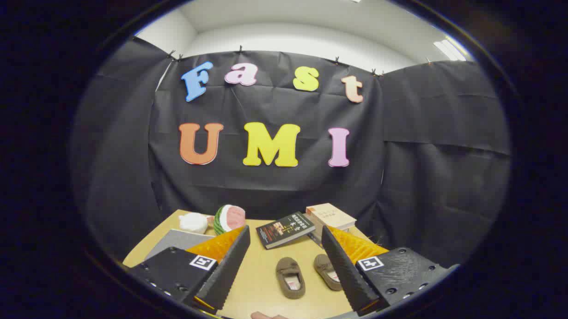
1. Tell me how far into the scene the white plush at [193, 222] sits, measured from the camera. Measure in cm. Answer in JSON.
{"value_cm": 54.9}
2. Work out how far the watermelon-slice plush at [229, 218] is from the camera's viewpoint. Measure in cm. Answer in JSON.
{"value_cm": 61.3}
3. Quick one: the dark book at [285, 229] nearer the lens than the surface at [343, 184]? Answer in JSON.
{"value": true}
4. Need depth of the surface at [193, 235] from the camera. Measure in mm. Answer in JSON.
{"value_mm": 353}
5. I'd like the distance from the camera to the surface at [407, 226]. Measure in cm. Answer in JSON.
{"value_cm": 71.8}
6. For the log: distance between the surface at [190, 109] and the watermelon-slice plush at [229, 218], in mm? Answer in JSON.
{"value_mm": 880}
